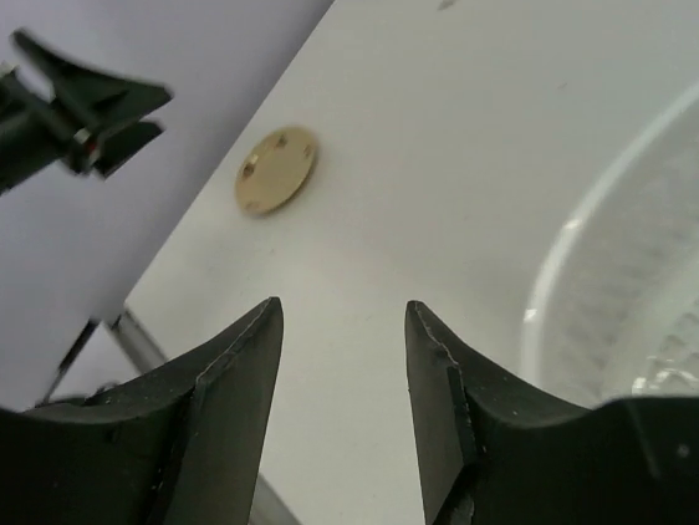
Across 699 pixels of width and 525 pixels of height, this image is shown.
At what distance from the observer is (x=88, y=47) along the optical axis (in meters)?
0.70

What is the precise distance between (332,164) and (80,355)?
0.55 metres

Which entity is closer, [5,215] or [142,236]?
[5,215]

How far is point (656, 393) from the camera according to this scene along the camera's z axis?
359 mm

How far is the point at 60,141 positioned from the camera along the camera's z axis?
16.49 inches

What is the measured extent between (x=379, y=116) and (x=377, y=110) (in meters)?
0.01

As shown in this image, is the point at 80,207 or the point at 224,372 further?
the point at 80,207

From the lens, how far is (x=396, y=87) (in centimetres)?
69.9

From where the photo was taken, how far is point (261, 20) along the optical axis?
855 mm

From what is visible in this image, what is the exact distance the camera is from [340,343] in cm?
55.5

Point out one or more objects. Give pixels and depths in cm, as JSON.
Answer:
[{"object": "plate", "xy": [277, 171], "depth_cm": 76.4}]

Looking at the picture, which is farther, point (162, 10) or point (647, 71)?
point (162, 10)

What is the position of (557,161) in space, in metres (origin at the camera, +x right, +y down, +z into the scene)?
(0.217, -0.105, 0.497)

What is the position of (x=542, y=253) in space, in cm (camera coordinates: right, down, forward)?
(18.6, -0.9, 46.3)

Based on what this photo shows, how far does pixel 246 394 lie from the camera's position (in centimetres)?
10.5

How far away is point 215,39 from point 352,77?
24.7cm

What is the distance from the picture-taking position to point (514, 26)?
618mm

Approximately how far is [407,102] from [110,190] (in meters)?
0.49
